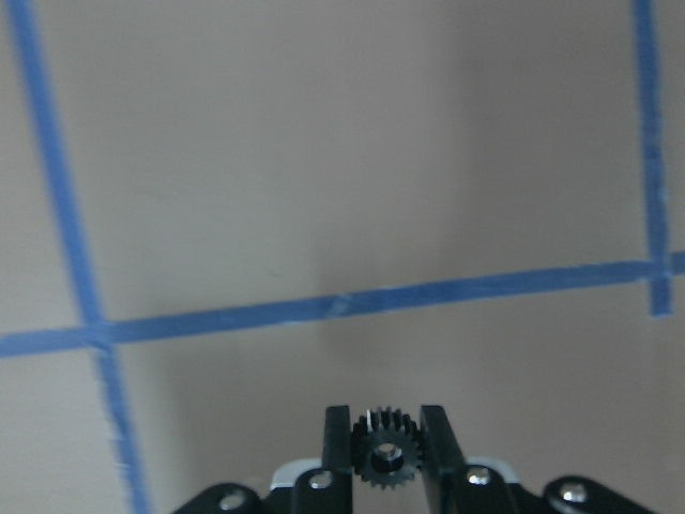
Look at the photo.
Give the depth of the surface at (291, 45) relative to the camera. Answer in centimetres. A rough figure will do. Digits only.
19
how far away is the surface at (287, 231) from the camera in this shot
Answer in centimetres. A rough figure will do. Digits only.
20
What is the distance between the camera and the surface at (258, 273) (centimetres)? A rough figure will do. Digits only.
20
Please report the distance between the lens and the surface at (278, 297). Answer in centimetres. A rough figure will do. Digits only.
20
